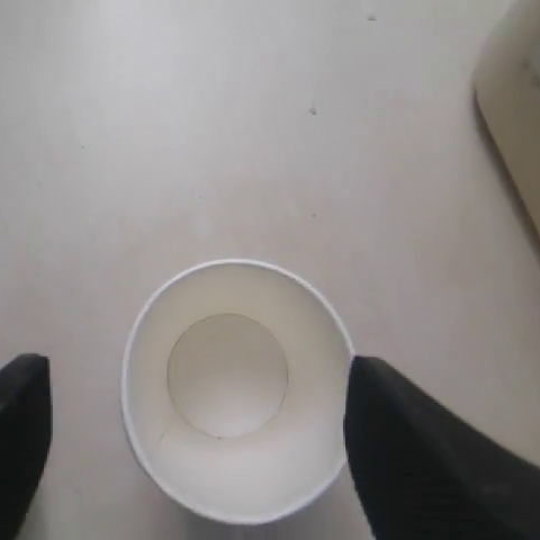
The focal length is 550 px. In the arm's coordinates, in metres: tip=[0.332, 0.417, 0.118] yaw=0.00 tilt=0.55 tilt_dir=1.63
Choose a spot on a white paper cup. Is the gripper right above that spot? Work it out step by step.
White paper cup: pixel (236, 359)
Where the gripper would land: (207, 373)
Error right in the image ≈ 0.013 m
Error up in the image ≈ 0.006 m
Image right, in the arm's axes = (cos(yaw), sin(yaw)) = (cos(0.00), sin(0.00)) = (1.000, 0.000)
Image up, in the arm's axes = (-sin(yaw), cos(yaw)) = (0.000, 1.000)
Move = error right × image right + error up × image up = 0.013 × (1.000, 0.000) + 0.006 × (0.000, 1.000) = (0.013, 0.006) m
Target = tip + move = (0.332, 0.417) + (0.013, 0.006) = (0.345, 0.423) m
Length of the move = √(0.013² + 0.006²) = 0.014 m
Lined up (within 0.02 m)? 0.014 < 0.02, so yes
